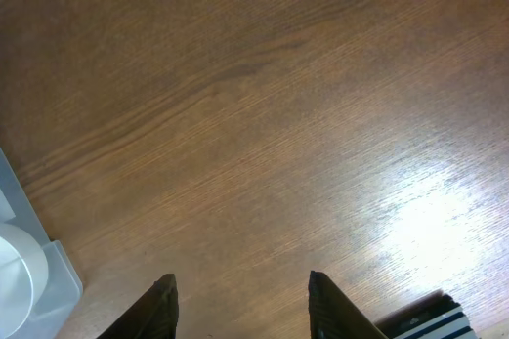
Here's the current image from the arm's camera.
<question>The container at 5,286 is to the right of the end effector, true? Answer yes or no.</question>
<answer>no</answer>
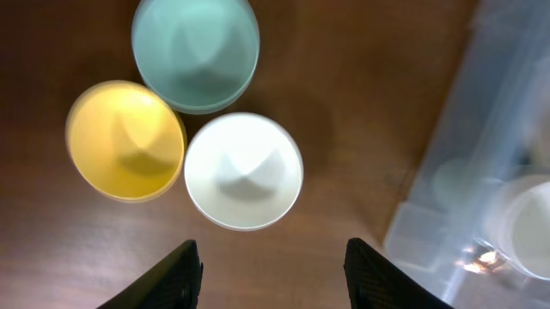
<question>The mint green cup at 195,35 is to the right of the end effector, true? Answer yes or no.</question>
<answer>no</answer>
